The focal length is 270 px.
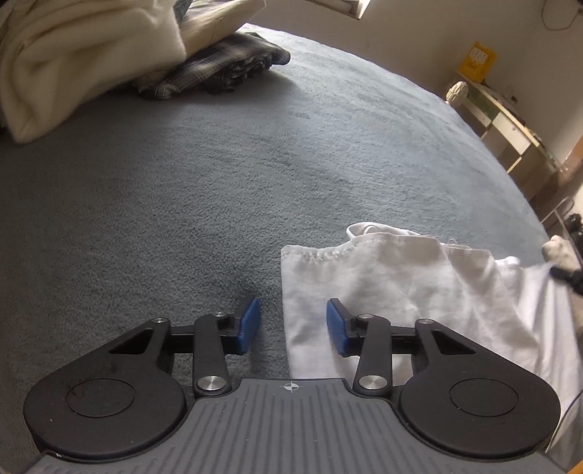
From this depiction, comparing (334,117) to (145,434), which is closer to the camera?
(145,434)

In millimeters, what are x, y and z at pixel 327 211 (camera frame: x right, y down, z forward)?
(29, -24, 225)

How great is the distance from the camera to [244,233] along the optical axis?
184mm

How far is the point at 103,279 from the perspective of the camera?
0.13 metres

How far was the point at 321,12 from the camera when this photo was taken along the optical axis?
3.566ft

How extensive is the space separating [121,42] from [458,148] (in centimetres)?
64.5

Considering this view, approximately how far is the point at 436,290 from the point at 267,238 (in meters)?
0.13

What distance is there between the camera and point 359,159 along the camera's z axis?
30.2 centimetres

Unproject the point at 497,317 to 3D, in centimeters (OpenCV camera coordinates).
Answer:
(19.9, 7.5, 20.2)

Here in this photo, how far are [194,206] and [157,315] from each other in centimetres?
8.2

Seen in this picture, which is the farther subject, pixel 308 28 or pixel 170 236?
pixel 308 28

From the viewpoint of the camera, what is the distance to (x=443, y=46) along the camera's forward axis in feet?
3.90

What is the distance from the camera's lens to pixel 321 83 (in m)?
0.43

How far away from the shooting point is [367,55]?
4.228 feet

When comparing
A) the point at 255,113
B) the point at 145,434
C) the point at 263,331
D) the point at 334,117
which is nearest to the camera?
the point at 145,434

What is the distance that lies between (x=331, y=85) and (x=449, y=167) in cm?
25.6

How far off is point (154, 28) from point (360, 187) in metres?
0.28

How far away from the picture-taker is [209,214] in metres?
0.18

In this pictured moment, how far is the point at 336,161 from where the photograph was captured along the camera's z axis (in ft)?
0.91

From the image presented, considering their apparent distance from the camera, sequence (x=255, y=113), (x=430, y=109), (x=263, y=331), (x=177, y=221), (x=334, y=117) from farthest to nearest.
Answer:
(x=430, y=109) → (x=334, y=117) → (x=255, y=113) → (x=177, y=221) → (x=263, y=331)

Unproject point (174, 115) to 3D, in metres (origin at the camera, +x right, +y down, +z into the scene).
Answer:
(-0.117, -0.125, 0.235)

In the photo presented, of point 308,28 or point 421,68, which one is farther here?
point 421,68

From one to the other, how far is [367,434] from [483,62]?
190.8 centimetres
